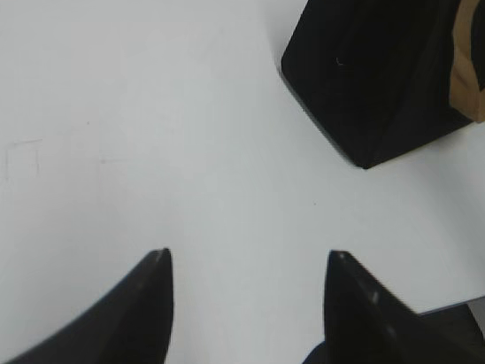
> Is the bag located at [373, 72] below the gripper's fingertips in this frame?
No.
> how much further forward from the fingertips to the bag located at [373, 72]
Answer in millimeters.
275 mm.
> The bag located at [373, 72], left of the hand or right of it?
Right.
